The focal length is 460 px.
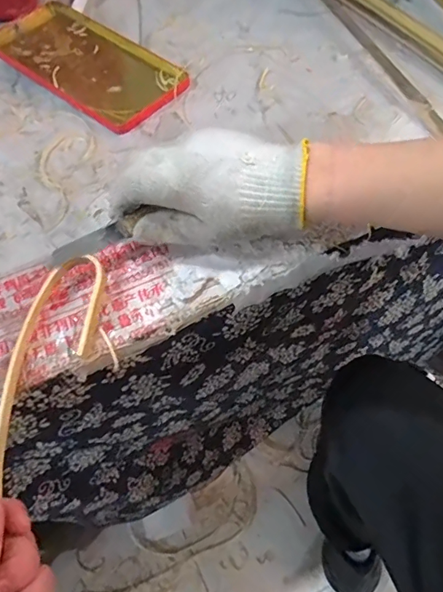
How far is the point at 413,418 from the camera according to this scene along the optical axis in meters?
0.45

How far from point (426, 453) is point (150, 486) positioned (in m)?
0.41

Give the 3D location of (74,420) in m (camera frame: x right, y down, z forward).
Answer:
(-0.130, 0.109, 0.408)

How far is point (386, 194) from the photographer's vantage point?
0.998ft

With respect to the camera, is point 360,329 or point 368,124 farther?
point 360,329

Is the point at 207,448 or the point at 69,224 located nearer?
the point at 69,224

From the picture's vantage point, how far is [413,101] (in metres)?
0.44

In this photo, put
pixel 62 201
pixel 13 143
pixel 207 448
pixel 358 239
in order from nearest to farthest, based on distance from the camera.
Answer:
pixel 358 239 < pixel 62 201 < pixel 13 143 < pixel 207 448

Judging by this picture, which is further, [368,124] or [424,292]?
[424,292]

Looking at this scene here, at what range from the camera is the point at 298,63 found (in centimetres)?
50.7

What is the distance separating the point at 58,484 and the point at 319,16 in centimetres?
63.6

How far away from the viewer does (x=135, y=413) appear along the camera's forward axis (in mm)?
473

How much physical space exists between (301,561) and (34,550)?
2.389ft

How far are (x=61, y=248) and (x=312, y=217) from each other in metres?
0.21

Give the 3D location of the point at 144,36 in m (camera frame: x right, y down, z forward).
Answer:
(-0.096, -0.326, 0.570)

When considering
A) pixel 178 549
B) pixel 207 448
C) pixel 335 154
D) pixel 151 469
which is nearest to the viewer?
pixel 335 154

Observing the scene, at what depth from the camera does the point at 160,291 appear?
1.179 ft

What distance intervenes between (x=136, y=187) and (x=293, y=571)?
822 mm

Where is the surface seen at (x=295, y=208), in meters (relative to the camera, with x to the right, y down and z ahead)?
(0.053, -0.063, 0.327)

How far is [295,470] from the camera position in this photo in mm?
957

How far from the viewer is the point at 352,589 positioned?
0.80 m

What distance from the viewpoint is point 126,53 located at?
20.98 inches

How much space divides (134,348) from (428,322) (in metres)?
0.53
